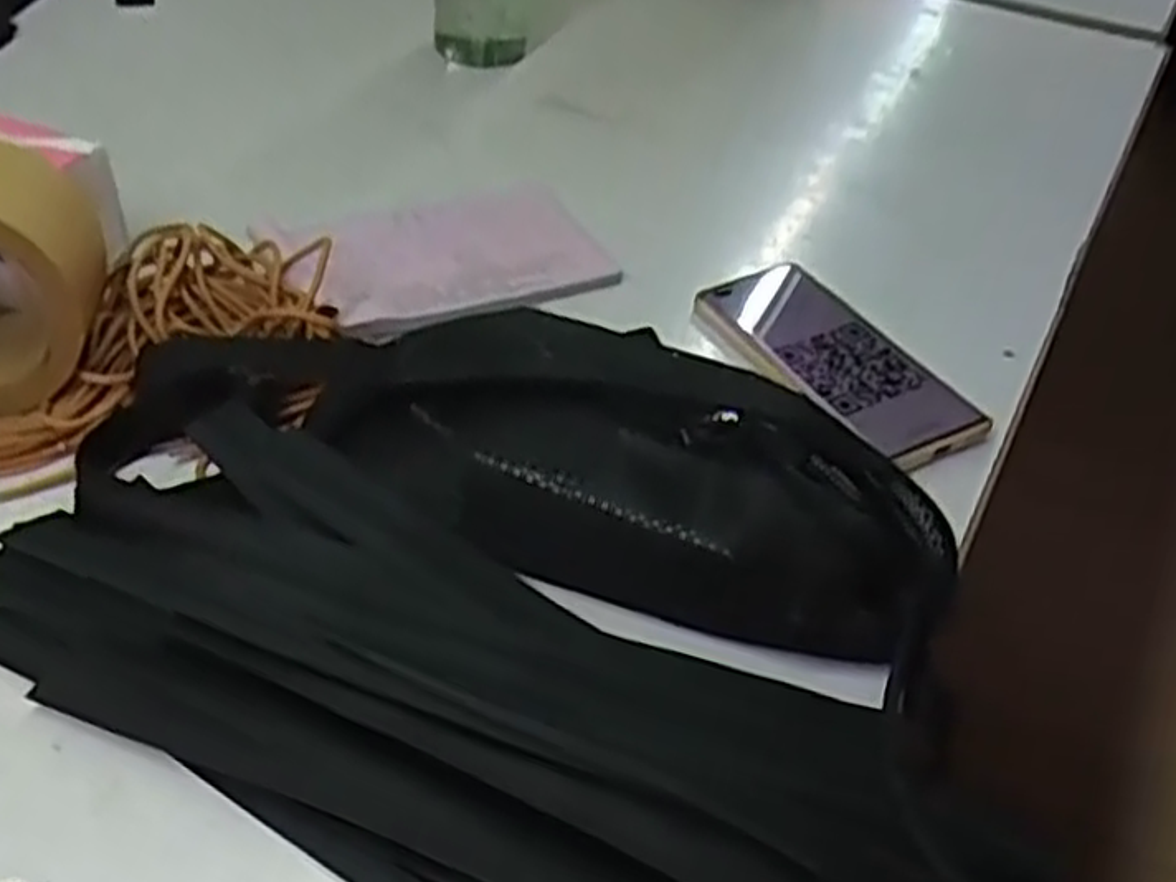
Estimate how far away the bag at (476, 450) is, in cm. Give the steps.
Opposite edges: (139, 359), (959, 564)
Real size ≈ 37.8 cm
Size in the image = √((959 − 139)² + (564 − 359)²) = 845 px
Focal length ≈ 1080 px
Depth = focal length × real size / size in the image = 1080 × 37.8 / 845 = 48.3 cm
